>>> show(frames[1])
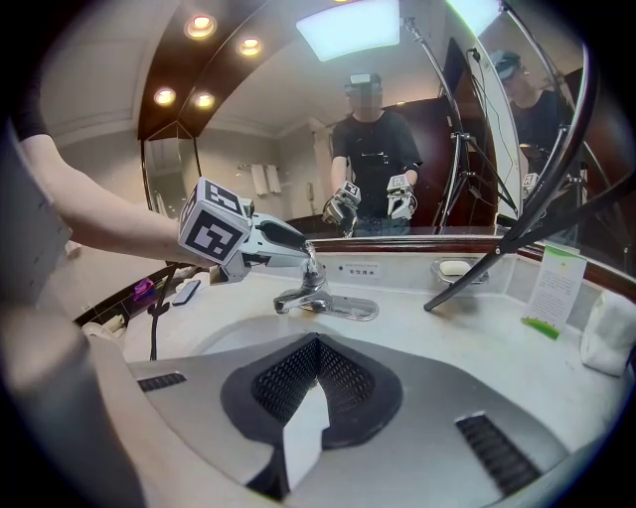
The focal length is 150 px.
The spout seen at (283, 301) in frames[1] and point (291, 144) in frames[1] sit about 213.4 cm from each other.
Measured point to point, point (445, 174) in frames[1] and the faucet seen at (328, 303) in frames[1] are 155.6 cm apart.
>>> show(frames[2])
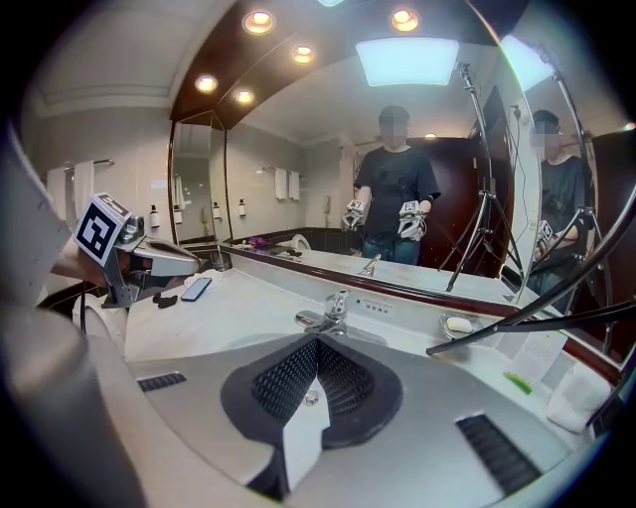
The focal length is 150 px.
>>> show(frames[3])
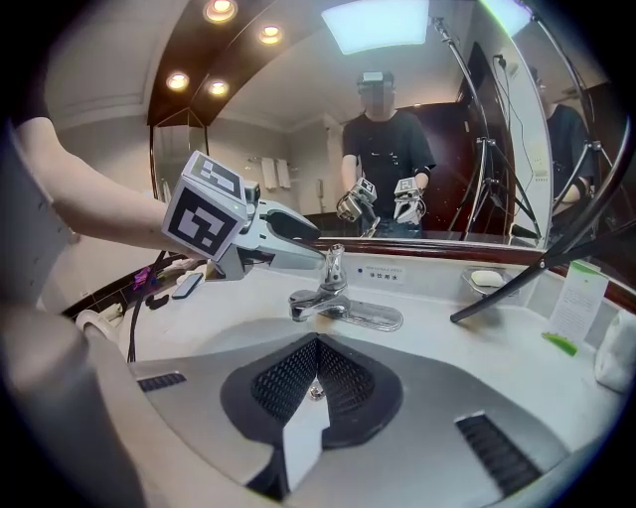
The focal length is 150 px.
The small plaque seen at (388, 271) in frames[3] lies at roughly 32.4 cm from the camera.
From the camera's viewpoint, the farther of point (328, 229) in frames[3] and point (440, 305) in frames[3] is point (328, 229) in frames[3].
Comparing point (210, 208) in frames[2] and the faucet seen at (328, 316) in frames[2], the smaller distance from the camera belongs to the faucet seen at (328, 316) in frames[2].
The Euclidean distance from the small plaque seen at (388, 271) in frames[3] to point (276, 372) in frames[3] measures 31.3 cm.
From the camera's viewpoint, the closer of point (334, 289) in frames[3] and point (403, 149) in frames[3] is point (334, 289) in frames[3].
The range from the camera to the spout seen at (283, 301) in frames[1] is 24.7 cm.
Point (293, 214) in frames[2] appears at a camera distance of 193.0 cm.
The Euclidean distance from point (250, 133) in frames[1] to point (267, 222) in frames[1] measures 198.8 cm.
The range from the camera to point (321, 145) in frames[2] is 169.8 cm.
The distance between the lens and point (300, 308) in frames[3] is 20.7 cm.
